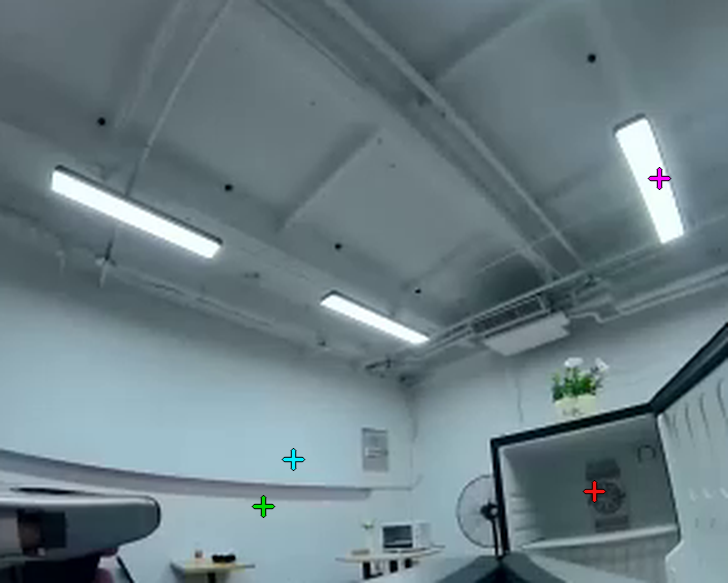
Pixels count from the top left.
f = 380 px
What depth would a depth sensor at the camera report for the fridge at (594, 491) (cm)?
About 73 cm.
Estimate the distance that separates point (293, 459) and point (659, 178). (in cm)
About 413 cm.
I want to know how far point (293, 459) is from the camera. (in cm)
About 393 cm.
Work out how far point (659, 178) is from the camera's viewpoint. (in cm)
About 184 cm.
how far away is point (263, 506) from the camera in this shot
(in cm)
About 351 cm.
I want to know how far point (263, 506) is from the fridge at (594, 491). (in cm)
About 359 cm.
